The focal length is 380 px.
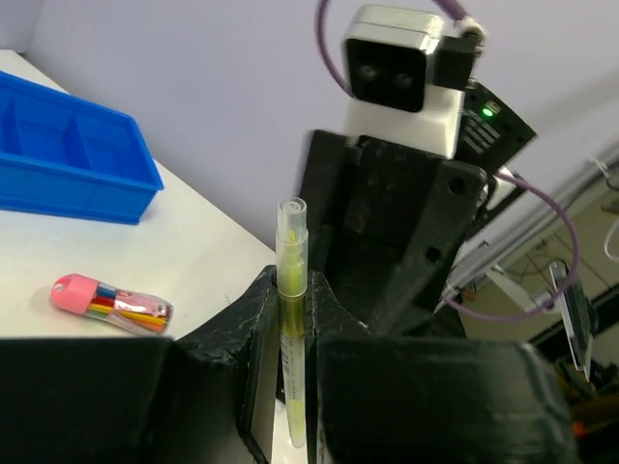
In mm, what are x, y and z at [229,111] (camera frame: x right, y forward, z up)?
(-160, 760, 249)

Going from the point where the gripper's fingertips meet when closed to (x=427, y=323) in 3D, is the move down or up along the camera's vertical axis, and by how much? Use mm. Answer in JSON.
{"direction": "down", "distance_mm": 28}

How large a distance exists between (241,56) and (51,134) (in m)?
0.354

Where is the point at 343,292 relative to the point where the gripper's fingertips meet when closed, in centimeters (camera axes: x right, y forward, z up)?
(2.5, 6.5, -1.5)

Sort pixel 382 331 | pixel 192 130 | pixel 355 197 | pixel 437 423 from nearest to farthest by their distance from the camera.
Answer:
pixel 437 423
pixel 382 331
pixel 355 197
pixel 192 130

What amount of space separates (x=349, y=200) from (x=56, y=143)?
613 millimetres

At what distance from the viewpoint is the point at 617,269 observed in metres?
3.011

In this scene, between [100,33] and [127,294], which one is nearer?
[127,294]

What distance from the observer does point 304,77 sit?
0.714 metres

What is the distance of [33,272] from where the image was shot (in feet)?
1.457

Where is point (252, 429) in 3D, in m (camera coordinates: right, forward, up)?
(-0.010, 0.066, -0.034)

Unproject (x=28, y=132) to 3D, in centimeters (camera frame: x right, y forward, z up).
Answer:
(-44.2, 59.0, 16.1)

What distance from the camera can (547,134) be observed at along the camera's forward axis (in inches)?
26.35

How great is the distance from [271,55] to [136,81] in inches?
11.22

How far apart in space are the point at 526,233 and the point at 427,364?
0.832 metres

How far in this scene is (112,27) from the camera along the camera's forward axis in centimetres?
72.7

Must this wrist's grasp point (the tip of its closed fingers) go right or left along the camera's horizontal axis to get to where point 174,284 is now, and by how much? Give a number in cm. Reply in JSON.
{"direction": "left", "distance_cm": 19.9}

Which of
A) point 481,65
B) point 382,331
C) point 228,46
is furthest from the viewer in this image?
point 228,46

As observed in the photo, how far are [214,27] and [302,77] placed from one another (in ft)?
0.613

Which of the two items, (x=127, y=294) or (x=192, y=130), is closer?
(x=127, y=294)

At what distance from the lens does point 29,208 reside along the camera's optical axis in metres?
0.494

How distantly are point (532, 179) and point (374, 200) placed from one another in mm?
643

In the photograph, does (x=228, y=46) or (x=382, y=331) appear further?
(x=228, y=46)

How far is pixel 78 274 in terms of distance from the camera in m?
0.482

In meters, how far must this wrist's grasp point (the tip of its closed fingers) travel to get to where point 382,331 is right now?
0.046

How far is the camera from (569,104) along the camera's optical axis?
0.645 meters

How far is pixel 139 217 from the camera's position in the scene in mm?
604
